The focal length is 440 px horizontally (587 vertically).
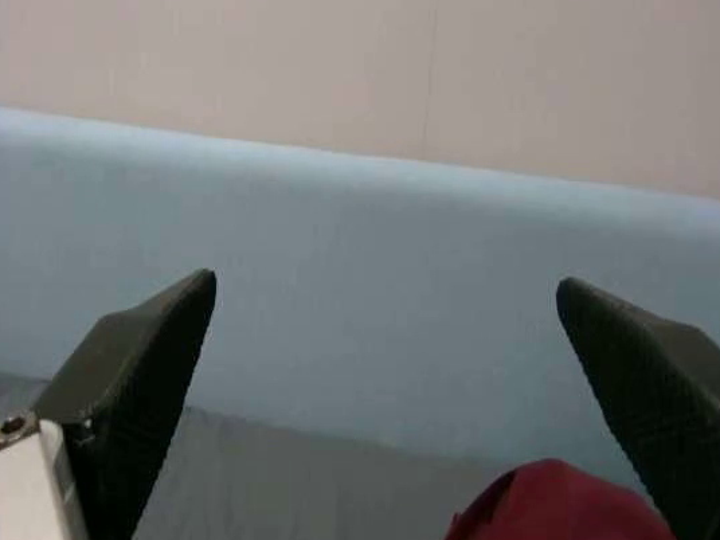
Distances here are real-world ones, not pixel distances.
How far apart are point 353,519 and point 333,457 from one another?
12.8 centimetres

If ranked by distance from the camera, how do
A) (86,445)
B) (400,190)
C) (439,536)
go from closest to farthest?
(86,445), (439,536), (400,190)

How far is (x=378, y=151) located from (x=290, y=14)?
24.6cm

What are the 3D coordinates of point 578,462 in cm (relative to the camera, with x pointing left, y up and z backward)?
(-38.8, -25.7, -77.4)

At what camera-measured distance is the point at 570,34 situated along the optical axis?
78.8 centimetres

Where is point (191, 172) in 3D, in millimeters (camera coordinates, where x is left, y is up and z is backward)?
(291, 126, -749)

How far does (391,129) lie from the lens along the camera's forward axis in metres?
0.84

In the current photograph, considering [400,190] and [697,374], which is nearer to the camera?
[697,374]

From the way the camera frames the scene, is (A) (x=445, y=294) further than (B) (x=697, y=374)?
Yes

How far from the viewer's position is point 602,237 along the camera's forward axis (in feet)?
2.35

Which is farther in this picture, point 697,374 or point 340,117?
point 340,117

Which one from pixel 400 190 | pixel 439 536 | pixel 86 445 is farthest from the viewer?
pixel 400 190

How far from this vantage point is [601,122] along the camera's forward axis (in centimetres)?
81.5

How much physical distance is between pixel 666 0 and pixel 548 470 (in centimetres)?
64.6

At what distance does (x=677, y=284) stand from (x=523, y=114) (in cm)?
33.3

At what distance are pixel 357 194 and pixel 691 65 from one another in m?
0.61

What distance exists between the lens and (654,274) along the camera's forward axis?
2.363 ft

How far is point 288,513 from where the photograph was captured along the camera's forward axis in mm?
571

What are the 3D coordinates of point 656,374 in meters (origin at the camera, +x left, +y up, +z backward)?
(-0.062, -0.016, -0.092)

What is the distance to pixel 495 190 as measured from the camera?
72.6 centimetres

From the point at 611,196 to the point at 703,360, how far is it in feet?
2.40

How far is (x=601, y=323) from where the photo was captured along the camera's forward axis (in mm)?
110

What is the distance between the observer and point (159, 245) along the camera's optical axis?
77.2 cm
